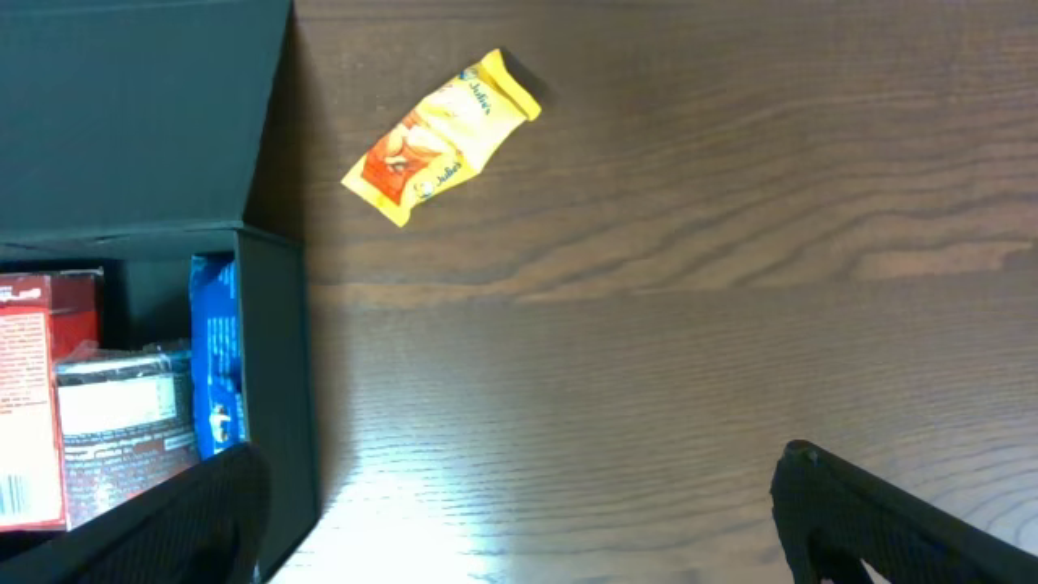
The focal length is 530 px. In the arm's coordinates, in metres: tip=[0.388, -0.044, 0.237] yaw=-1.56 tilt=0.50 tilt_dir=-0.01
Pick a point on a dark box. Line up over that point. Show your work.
Dark box: pixel (138, 78)
Spot straight below the gripper: (509, 369)
Gap right in the picture ≈ -0.226 m
Gap up in the picture ≈ 0.174 m
Picture right, in the arm's axes = (cos(yaw), sin(yaw)) = (cos(-1.56), sin(-1.56)) = (0.011, -1.000)
Picture up, in the arm's axes = (-sin(yaw), cos(yaw)) = (1.000, 0.011)
Move = gap right × picture right + gap up × picture up = -0.226 × (0.011, -1.000) + 0.174 × (1.000, 0.011) = (0.172, 0.228) m
New position = tip + move = (0.388, -0.044) + (0.172, 0.228) = (0.560, 0.184) m
Length of the move = √(0.172² + 0.228²) = 0.286 m
Lined up already (within 0.02 m)? 0.286 ≥ 0.02, so no
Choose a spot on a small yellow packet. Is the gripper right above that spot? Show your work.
Small yellow packet: pixel (433, 151)
Spot straight below the gripper: (509, 369)
Gap right in the picture ≈ -0.049 m
Gap up in the picture ≈ 0.135 m
Picture right, in the arm's axes = (cos(yaw), sin(yaw)) = (cos(-1.56), sin(-1.56)) = (0.011, -1.000)
Picture up, in the arm's axes = (-sin(yaw), cos(yaw)) = (1.000, 0.011)
Move = gap right × picture right + gap up × picture up = -0.049 × (0.011, -1.000) + 0.135 × (1.000, 0.011) = (0.134, 0.050) m
New position = tip + move = (0.388, -0.044) + (0.134, 0.050) = (0.522, 0.006) m
Length of the move = √(0.134² + 0.050²) = 0.143 m
Lined up (within 0.02 m)? 0.143 ≥ 0.02, so no
